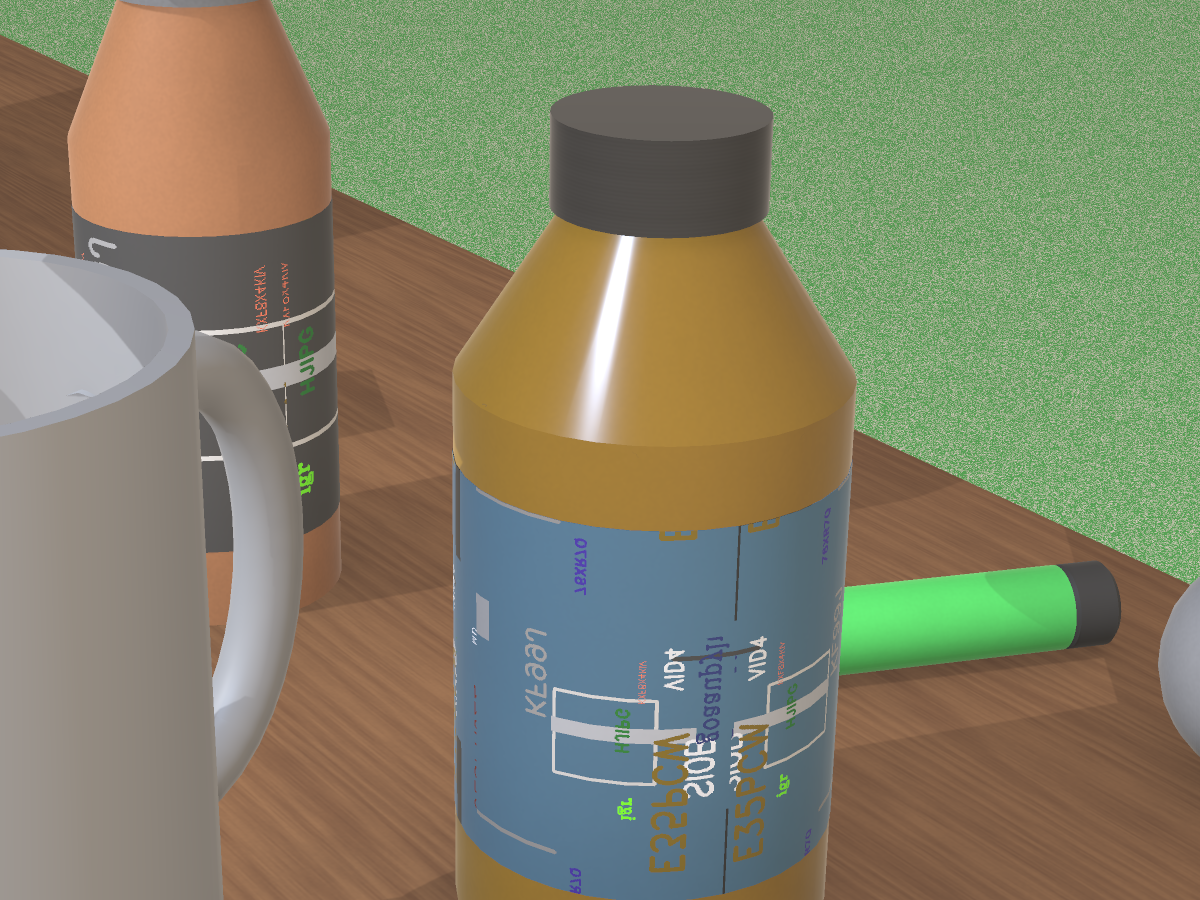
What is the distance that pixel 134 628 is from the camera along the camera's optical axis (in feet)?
0.86

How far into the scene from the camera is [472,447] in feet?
1.05

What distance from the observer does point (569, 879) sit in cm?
33.3

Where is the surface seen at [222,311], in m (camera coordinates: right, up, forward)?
(-0.067, 0.024, 0.418)

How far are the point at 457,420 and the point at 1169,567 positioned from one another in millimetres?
2043

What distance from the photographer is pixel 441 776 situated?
39.2 centimetres

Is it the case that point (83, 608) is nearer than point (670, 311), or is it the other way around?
point (83, 608)

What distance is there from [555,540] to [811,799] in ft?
0.19

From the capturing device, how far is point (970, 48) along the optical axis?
4.35 metres

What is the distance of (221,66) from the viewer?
1.342ft

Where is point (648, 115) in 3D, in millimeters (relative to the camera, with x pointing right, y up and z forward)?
(6, 45, 316)

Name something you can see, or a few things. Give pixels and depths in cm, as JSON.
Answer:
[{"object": "mug", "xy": [129, 584], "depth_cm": 26.0}]

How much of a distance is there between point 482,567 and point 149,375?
7.8cm

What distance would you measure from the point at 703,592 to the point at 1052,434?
2335mm

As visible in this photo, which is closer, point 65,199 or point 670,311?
point 670,311

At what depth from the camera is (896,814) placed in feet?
1.26

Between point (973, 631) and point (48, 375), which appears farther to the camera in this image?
point (973, 631)

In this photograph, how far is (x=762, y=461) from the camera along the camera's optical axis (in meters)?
0.31
